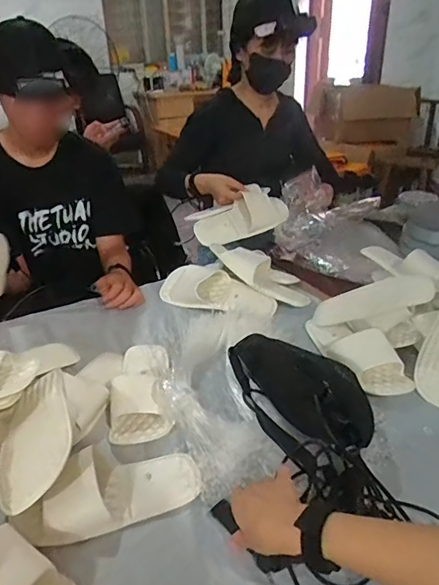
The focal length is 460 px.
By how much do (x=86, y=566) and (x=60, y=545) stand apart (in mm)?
40

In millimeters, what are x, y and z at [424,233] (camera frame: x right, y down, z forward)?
(535, -154, 1192)

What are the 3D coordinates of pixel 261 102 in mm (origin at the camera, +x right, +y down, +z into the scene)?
(132, -590, 1422)

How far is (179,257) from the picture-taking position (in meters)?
1.65

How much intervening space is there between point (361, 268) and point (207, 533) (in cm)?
91.9

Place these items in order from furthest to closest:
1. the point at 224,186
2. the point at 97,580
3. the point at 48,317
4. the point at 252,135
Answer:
the point at 252,135 > the point at 224,186 > the point at 48,317 > the point at 97,580

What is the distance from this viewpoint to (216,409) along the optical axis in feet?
2.46

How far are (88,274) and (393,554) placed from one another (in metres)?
1.15

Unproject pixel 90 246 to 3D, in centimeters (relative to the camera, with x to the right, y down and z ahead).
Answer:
(-38.6, -13.8, 135.9)

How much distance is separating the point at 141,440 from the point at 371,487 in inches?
12.42

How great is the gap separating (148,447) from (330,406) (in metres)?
0.27

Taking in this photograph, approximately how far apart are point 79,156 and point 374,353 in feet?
3.21

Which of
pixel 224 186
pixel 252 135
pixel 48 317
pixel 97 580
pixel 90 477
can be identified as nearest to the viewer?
pixel 97 580

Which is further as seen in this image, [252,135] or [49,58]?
[252,135]

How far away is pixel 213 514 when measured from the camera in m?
0.57

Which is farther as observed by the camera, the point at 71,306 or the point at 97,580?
the point at 71,306

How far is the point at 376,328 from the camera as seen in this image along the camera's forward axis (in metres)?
0.85

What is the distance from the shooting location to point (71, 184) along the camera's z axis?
131.3 centimetres

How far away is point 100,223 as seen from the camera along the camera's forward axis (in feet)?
4.55

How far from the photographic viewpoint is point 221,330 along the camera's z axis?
0.91m

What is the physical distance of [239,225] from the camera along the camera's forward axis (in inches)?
49.65

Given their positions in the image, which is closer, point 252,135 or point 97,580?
point 97,580

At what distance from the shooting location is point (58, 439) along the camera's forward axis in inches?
22.18
